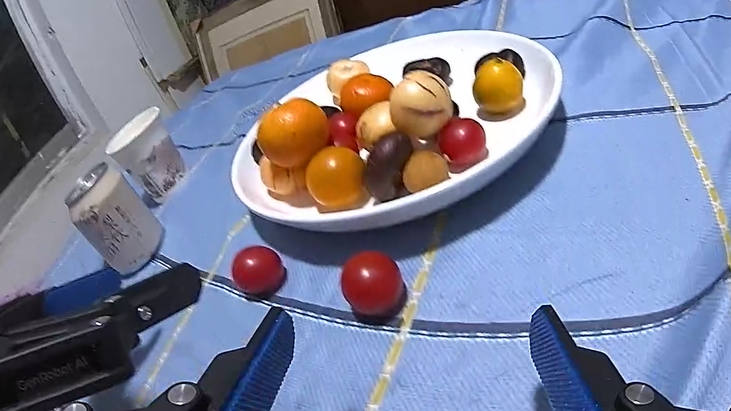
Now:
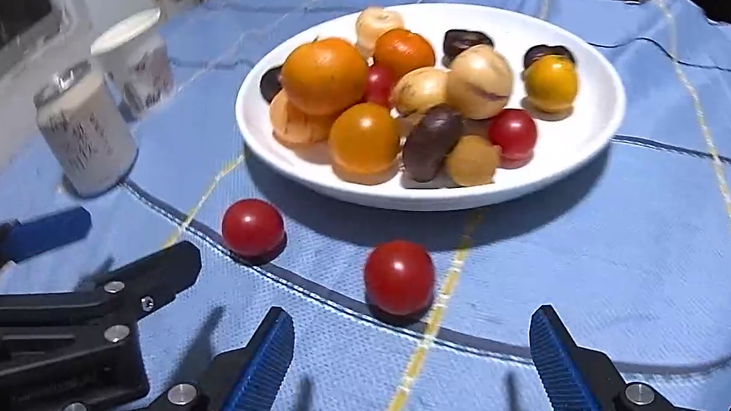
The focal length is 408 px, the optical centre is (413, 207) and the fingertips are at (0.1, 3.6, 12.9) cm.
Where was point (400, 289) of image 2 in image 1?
[371, 292]
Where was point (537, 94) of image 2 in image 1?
[485, 100]
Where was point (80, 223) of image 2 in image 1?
[110, 282]
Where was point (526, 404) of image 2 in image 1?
[494, 374]
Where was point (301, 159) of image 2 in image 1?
[292, 206]
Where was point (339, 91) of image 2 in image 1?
[303, 141]
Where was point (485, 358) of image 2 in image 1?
[454, 339]
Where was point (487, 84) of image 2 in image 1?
[422, 104]
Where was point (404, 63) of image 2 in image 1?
[362, 104]
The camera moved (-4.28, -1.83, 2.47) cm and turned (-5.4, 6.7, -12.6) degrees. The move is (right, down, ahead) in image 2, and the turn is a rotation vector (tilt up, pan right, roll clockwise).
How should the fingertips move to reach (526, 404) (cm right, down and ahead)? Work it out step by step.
Match in image 1: (494, 374)
Lens distortion: too large to triangulate
Depth by eye ~ 14.0 cm
Right of the camera ~ 4.4 cm
Down from the camera ~ 7.6 cm
Offset = (right, down, depth) - fingertips = (4.4, 7.6, 14.0) - (0.1, 3.6, 12.9) = (4.3, 4.0, 1.1) cm
Would the fingertips close on that exact spot? no
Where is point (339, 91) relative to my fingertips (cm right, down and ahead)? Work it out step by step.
Match in image 1: (303, 141)
Lens distortion: small
Corrected for the turn = (303, 141) rotated by (5.4, -6.7, 12.6) degrees = (270, 68)
Parallax in x = 270 - 339 = -69 px
Pixels from centre = 270 - 413 = -143 px
Depth = (focal length * move right - pixels from centre * move ahead) / parallax = (408 * (-4.28) - (-143) * 2.47) / (-69) = (-1746.24 - (-353.21)) / (-69) = -1393.03 / (-69) = 20.2 cm
Right of the camera ~ -3.8 cm
Down from the camera ~ -6.0 cm
Offset = (right, down, depth) - fingertips = (-3.8, -6.0, 20.2) - (0.1, 3.6, 12.9) = (-3.9, -9.6, 7.3) cm
Would the fingertips close on that exact spot? no
